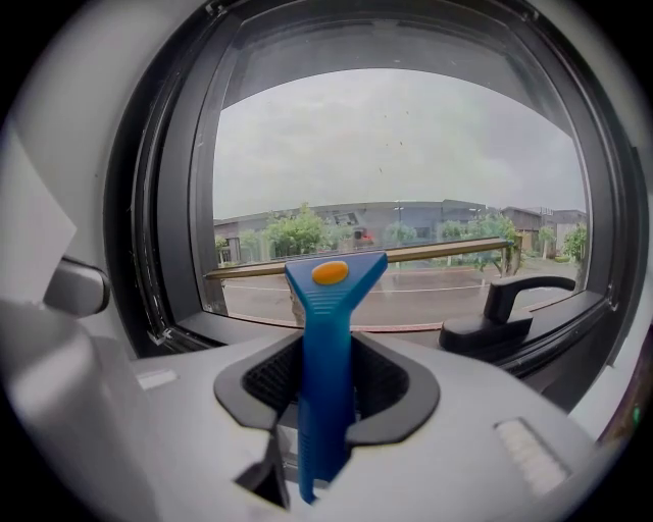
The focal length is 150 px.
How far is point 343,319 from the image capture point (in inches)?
3.50

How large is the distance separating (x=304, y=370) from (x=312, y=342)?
0.061 ft

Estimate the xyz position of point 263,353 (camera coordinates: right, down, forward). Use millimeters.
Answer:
(-30, 44, 61)

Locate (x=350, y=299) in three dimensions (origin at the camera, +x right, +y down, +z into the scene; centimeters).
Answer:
(1.3, 2.6, 9.5)

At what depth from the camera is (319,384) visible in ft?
0.230

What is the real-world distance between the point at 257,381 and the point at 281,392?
0.074 feet

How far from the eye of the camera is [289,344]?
0.242 ft

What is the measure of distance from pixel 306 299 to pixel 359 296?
0.034m

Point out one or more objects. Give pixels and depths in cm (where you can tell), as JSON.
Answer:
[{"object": "black window handle", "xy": [501, 314]}, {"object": "squeegee", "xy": [330, 336], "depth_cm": 8.1}]

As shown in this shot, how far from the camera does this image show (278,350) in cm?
6.6

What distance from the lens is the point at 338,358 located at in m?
0.077

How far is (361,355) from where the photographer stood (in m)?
0.076

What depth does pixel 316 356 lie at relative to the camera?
0.253ft

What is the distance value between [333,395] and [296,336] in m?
0.039

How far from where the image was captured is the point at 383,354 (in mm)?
63
